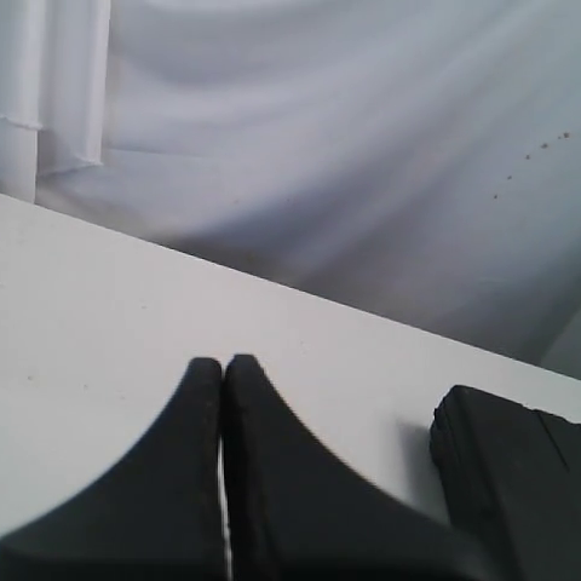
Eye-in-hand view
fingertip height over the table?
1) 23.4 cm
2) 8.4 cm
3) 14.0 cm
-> 1
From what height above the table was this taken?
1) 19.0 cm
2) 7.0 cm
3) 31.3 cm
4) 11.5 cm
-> 3
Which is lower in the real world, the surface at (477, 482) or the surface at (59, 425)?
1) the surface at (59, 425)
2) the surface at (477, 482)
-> 1
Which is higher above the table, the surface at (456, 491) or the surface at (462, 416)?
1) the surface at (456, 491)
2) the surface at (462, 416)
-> 2
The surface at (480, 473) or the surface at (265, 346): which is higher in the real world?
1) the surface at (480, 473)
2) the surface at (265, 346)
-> 1
